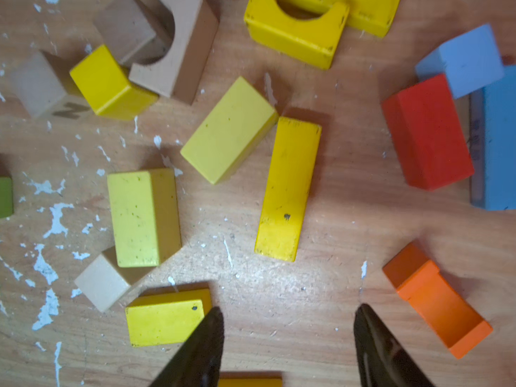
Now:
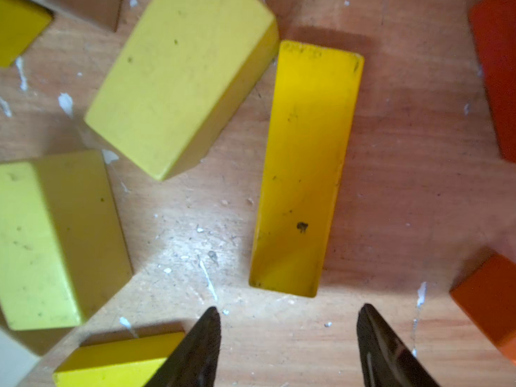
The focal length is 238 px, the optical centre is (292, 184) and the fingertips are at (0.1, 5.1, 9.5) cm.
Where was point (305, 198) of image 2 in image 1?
[289, 200]
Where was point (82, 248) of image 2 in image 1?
[162, 222]
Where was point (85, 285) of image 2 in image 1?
[162, 243]
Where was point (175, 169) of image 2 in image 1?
[221, 179]
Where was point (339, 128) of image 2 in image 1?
[308, 162]
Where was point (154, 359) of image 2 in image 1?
[191, 301]
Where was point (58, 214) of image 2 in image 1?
[155, 200]
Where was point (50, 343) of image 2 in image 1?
[136, 278]
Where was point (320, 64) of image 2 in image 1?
[298, 129]
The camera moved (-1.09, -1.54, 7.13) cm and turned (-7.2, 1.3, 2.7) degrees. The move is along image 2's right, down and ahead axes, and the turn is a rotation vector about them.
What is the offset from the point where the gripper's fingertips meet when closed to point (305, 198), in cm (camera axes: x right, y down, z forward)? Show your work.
In image 1: (289, 200)
Lens distortion: small
Without the rotation = (289, 200) rotated by (7.2, -1.3, -2.7) degrees = (284, 170)
Disparity in y = 170 - 198 = -28 px
Pixels from centre = 170 - 184 = -14 px
Depth = (focal length × move down - pixels from centre × move ahead) / disparity = (238 × (-1.54) - (-14) × 7.13) / (-28) = (-366.52 - (-99.82)) / (-28) = -266.7 / (-28) = 9.5 cm
Right of the camera = (x - centre x) × depth / focal length = (305 - 292) × 9.5 / 238 = 0.5 cm
Down from the camera = (y - centre y) × depth / focal length = (198 - 184) × 9.5 / 238 = 0.6 cm
Offset = (right, down, depth) - fingertips = (0.5, 0.6, 9.5) - (0.1, 5.1, 9.5) = (0.4, -4.5, 0.0) cm
Between the fingers? no
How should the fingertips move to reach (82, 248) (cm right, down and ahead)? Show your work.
In image 1: (162, 222)
Lens distortion: small
Without the rotation = (162, 222) rotated by (7.2, -1.3, -2.7) degrees = (158, 198)
Disparity in x = 158 - 82 = 76 px
Pixels from centre = 158 - 292 = -134 px
Depth = (focal length × move right - pixels from centre × move ahead) / disparity = (238 × (-1.09) - (-134) × 7.13) / 76 = (-259.42 - (-955.42)) / 76 = 696 / 76 = 9.2 cm
Right of the camera ≈ -8.1 cm
Down from the camera ≈ 2.3 cm
Offset = (right, down, depth) - fingertips = (-8.1, 2.3, 9.2) - (0.1, 5.1, 9.5) = (-8.2, -2.8, -0.3) cm
Between the fingers? no
